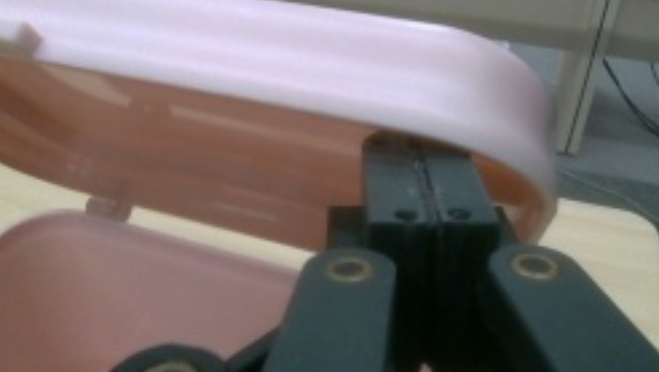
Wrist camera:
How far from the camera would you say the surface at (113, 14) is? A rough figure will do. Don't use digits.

Eleven centimetres.

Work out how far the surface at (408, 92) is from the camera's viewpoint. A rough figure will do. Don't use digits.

Nine centimetres.

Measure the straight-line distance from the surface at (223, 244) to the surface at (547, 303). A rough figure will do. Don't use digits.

Forty centimetres.

